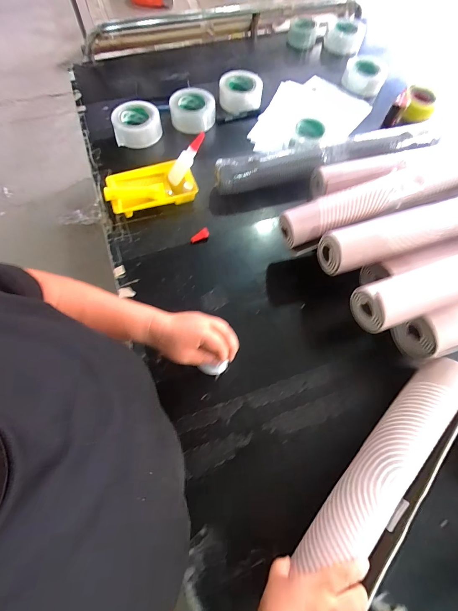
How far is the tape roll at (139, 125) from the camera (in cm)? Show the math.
Endpoints: (111, 124), (161, 124)
Physical size: about 13.8 cm
Size in the image = 161 - 111 = 50 px
Focal length: about 280 px
Depth = focal length * physical size / size in the image = 280 * 13.8 / 50 = 77.3 cm
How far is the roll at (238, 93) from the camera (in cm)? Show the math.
Endpoints: (238, 69), (238, 115)
Physical size: about 13.5 cm
Size in the image = 115 - 69 = 46 px
Depth = focal length * physical size / size in the image = 280 * 13.5 / 46 = 82.2 cm
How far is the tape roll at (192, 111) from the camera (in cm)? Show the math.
Endpoints: (192, 87), (192, 135)
Physical size: about 13.6 cm
Size in the image = 135 - 87 = 48 px
Depth = focal length * physical size / size in the image = 280 * 13.6 / 48 = 79.3 cm
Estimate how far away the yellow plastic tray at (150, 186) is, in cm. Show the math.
Endpoints: (104, 199), (193, 176)
Physical size: about 22.2 cm
Size in the image = sqrt((193 - 104)^2 + (199 - 176)^2) = 92 px
Depth = focal length * physical size / size in the image = 280 * 22.2 / 92 = 67.6 cm
